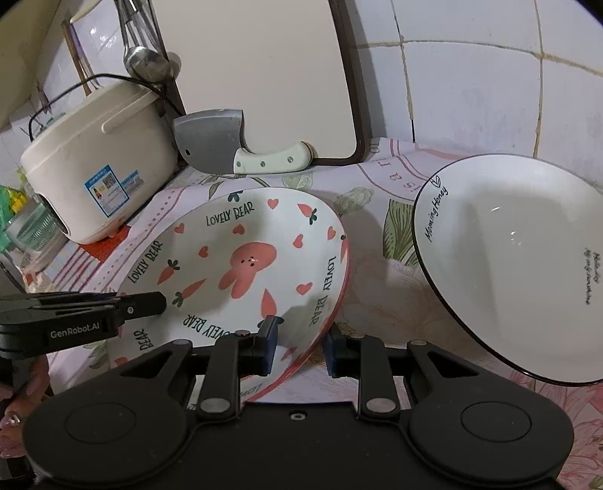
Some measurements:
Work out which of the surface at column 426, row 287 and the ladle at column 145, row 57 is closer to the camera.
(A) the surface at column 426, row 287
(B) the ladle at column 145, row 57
A
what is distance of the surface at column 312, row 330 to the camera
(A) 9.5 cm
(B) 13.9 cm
B
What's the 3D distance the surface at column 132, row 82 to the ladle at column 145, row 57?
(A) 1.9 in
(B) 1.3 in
A
